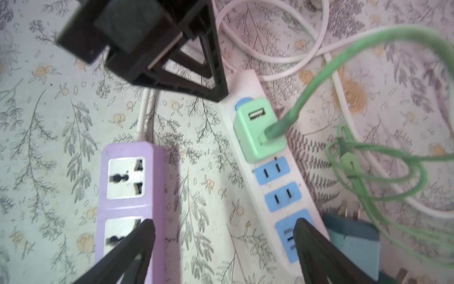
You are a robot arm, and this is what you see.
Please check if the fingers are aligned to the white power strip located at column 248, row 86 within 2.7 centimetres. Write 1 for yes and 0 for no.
0

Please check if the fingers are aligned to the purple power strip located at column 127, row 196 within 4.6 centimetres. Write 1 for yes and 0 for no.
0

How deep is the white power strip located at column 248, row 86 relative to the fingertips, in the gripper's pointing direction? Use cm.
11.7 centimetres forward.

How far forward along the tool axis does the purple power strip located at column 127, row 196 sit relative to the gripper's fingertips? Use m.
Close to 0.044 metres.

